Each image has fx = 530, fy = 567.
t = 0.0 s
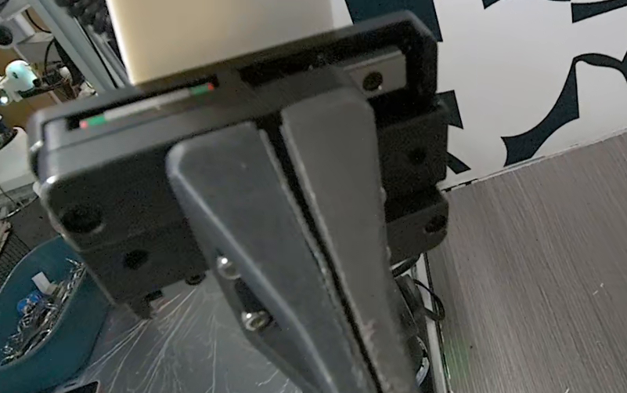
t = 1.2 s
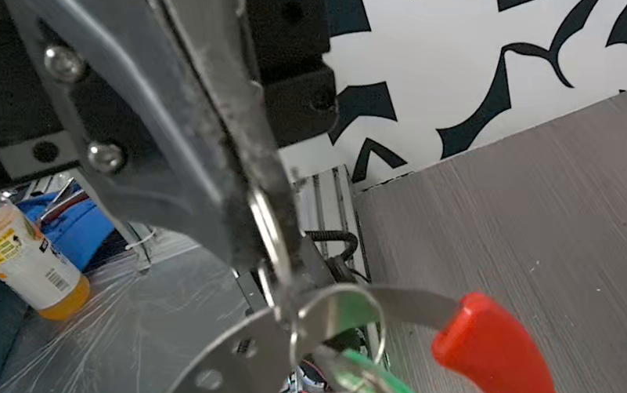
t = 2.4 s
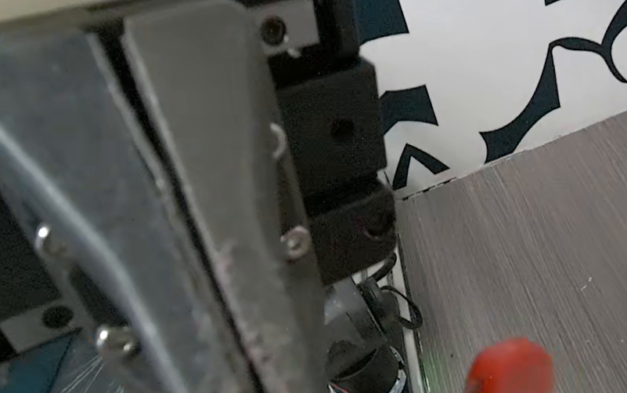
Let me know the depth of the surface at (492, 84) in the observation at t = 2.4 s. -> ~66.5 cm
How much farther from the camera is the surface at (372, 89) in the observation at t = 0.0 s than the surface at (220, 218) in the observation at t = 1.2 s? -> 6.3 cm
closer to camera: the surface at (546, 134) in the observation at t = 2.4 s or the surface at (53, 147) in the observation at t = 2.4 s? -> the surface at (53, 147) in the observation at t = 2.4 s
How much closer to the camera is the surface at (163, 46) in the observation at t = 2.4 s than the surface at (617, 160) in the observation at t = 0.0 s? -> 51.4 cm
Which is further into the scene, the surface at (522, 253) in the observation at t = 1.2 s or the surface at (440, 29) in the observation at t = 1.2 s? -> the surface at (440, 29) in the observation at t = 1.2 s
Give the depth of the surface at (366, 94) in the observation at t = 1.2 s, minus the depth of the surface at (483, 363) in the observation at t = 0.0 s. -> 22.7 cm
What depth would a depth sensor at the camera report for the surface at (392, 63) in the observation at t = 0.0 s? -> ~14.4 cm
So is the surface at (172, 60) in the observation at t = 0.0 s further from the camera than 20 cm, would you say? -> no
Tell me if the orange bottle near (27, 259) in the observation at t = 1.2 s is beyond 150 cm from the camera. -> no
